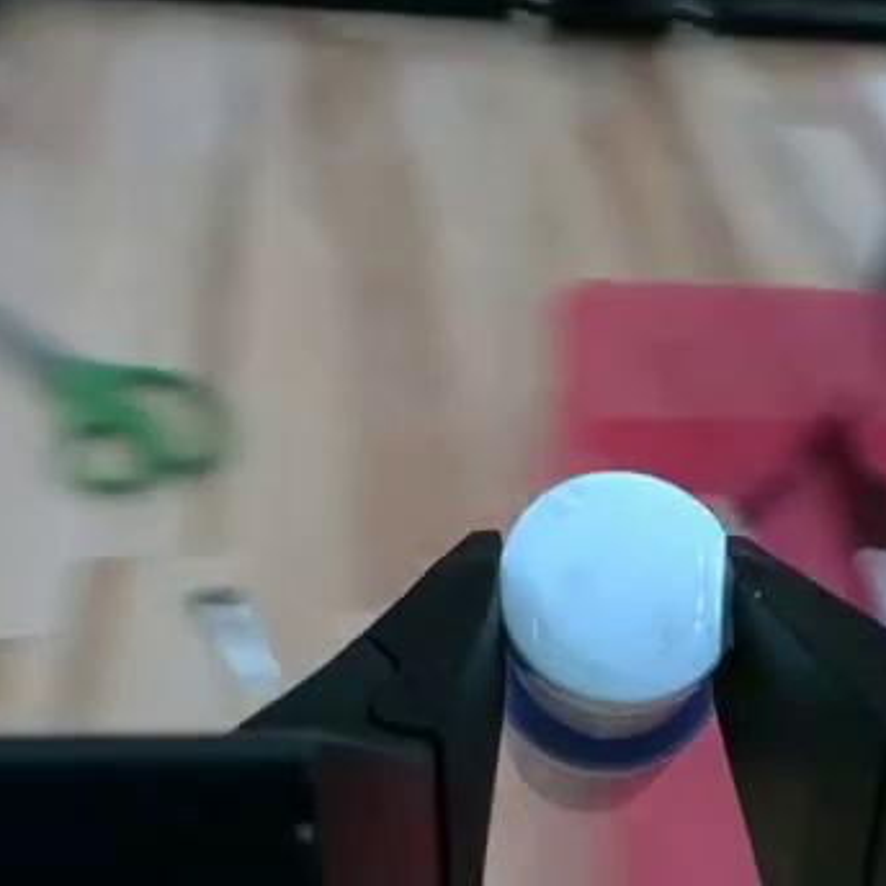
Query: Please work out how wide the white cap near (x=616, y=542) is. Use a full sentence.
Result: The real width of the white cap near (x=616, y=542) is roughly 2.4 centimetres.
